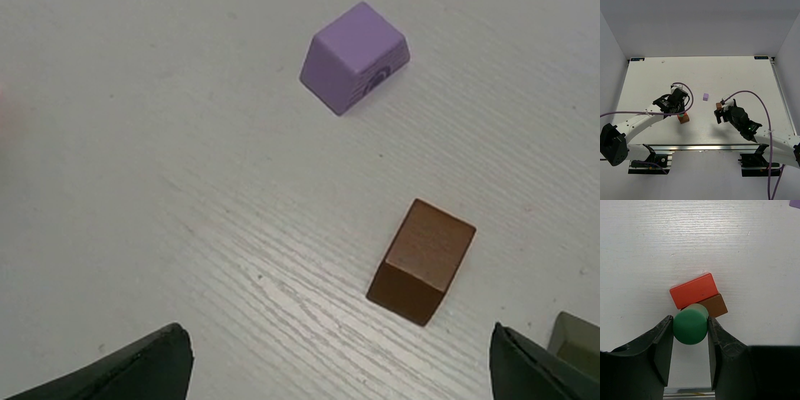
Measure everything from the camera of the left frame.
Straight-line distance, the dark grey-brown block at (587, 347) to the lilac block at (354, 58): 16.6 centimeters.
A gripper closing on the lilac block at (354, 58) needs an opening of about 5.0 centimeters.
